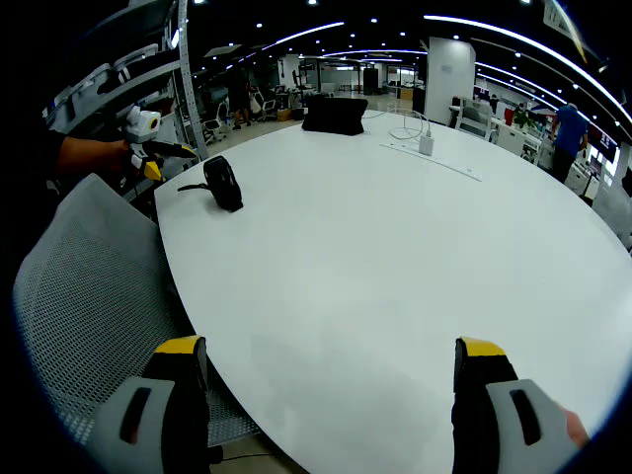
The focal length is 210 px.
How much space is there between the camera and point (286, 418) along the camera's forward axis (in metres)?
0.126

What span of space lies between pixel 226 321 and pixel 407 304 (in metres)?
0.191

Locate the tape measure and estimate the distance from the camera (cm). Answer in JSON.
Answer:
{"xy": [224, 182], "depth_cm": 31.9}

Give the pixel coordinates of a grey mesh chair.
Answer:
[90, 297]

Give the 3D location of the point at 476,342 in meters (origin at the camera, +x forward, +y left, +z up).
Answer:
(0.081, -0.082, -0.054)

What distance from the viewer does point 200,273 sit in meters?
0.245

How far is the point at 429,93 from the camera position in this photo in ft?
12.688

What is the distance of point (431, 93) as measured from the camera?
383.5cm

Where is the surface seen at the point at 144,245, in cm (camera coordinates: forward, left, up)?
(27.2, 32.0, -0.5)

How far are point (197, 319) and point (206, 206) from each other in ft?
0.814

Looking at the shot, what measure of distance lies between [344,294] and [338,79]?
671.0 cm

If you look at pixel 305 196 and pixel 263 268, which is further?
pixel 305 196

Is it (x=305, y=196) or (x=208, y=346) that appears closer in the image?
(x=208, y=346)

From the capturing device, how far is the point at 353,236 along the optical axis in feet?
0.907

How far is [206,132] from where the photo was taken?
3355mm

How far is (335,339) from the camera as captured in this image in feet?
0.588

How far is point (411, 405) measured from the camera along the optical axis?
126mm

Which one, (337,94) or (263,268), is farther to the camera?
(337,94)

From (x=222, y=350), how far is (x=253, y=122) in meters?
5.405
